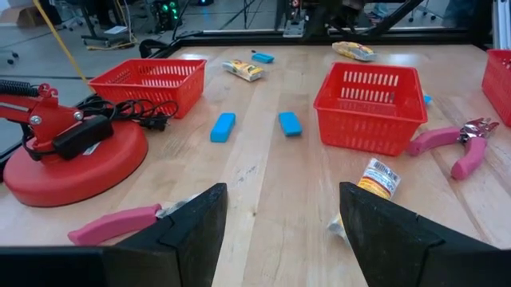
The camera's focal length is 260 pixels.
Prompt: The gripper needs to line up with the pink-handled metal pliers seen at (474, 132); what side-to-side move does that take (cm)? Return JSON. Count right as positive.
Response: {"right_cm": 24.6}

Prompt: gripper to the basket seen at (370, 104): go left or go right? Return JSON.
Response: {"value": "right"}

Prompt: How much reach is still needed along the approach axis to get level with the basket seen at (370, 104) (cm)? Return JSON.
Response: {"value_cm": 29.2}

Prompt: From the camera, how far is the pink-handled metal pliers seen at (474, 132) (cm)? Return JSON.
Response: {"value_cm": 30.2}

